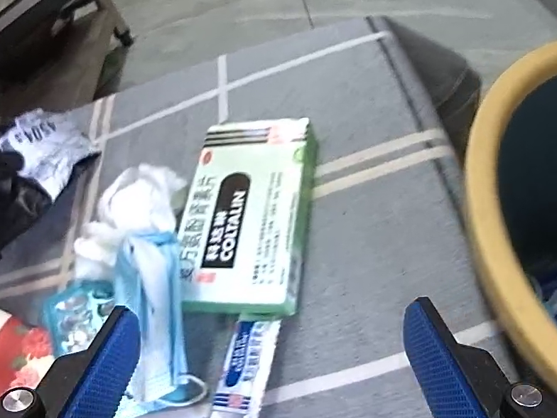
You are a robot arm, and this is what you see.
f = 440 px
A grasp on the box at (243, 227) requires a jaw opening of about 7.4cm.
